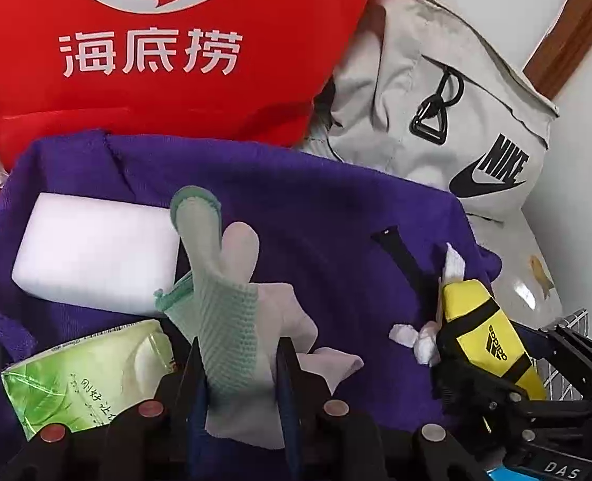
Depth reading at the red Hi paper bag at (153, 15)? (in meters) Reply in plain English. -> The camera is separated from the red Hi paper bag at (153, 15) by 0.117 meters.
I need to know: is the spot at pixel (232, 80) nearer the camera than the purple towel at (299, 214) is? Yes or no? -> yes
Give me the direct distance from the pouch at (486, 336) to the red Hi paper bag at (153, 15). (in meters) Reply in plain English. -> The pouch at (486, 336) and the red Hi paper bag at (153, 15) sit about 0.260 meters from each other.
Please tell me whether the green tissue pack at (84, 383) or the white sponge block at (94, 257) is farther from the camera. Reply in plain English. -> Of the green tissue pack at (84, 383) and the white sponge block at (94, 257), the camera is farther from the white sponge block.
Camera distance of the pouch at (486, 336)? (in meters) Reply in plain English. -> Looking through the camera, the pouch at (486, 336) is about 0.177 meters away.
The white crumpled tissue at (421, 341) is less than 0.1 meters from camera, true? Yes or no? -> no
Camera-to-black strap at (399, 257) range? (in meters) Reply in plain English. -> From where the picture was taken, the black strap at (399, 257) is about 0.242 meters away.
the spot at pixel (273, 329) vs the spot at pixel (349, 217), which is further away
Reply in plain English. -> Between the spot at pixel (349, 217) and the spot at pixel (273, 329), the one that lies farther from the camera is the spot at pixel (349, 217).
